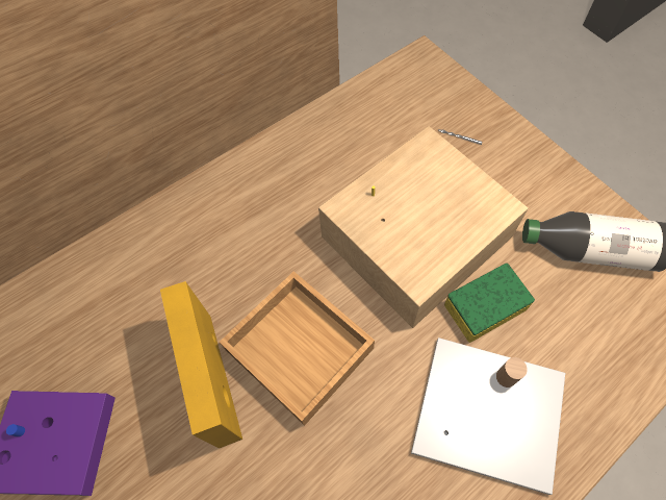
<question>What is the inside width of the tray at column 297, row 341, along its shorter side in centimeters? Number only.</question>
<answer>10.1</answer>
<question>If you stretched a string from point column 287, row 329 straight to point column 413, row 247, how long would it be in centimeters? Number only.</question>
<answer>17.3</answer>
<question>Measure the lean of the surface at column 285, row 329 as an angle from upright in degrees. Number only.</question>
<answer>90</answer>
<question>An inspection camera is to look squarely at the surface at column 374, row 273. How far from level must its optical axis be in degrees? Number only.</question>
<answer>0</answer>
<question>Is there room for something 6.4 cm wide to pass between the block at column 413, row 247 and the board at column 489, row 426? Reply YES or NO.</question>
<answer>NO</answer>
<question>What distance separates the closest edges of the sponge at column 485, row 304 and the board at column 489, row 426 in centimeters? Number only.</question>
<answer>0.7</answer>
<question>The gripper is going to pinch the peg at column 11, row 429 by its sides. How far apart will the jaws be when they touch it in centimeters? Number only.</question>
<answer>1.0</answer>
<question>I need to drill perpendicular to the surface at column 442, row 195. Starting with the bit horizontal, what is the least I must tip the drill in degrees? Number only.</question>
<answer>90</answer>
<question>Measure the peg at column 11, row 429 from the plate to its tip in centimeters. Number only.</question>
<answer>1.4</answer>
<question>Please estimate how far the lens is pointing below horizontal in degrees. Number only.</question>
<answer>63</answer>
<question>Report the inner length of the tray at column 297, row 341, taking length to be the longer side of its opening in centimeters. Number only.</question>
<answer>11.3</answer>
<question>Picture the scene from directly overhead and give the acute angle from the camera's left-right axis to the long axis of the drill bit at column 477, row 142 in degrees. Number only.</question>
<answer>22</answer>
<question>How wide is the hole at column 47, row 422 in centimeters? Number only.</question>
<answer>1.1</answer>
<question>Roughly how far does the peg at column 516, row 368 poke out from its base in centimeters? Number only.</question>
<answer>3.9</answer>
